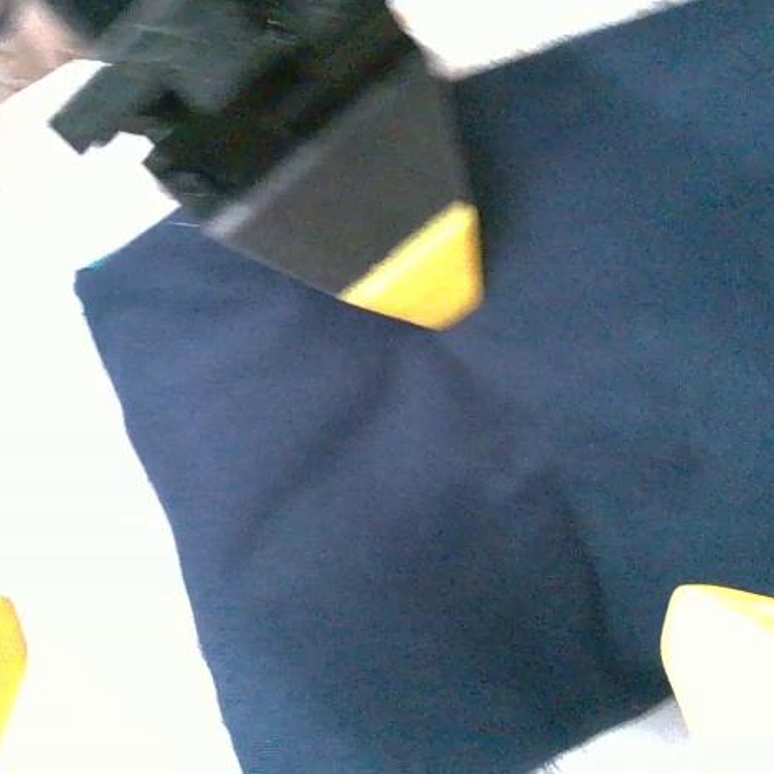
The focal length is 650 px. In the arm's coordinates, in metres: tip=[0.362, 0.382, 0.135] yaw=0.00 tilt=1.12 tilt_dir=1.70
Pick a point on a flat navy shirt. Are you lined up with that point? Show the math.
Flat navy shirt: at (431, 527)
Spot straight below the gripper: (442, 734)
Offset right in the image ≈ 0.006 m
Offset up in the image ≈ 0.047 m
Image right, in the arm's axes = (cos(yaw), sin(yaw)) = (cos(0.00), sin(0.00)) = (1.000, 0.000)
Image up, in the arm's axes = (-sin(yaw), cos(yaw)) = (0.000, 1.000)
Move = offset right · image right + offset up · image up = 0.006 · (1.000, 0.000) + 0.047 · (0.000, 1.000) = (0.006, 0.047) m
Target = tip + move = (0.362, 0.382) + (0.006, 0.047) = (0.368, 0.429) m
Distance to move = √(0.006² + 0.047²) = 0.047 m
Lined up (within 0.02 m)? 0.047 ≥ 0.02, so no
